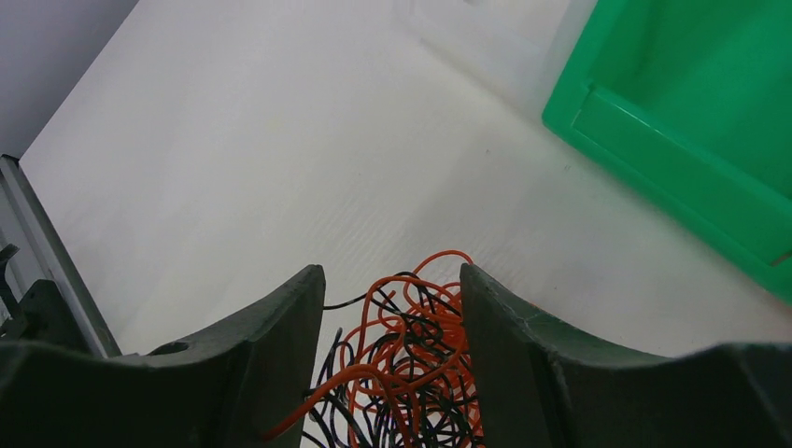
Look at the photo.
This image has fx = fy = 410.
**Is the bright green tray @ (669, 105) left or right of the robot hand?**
Right

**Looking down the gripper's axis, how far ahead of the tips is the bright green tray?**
9.0cm

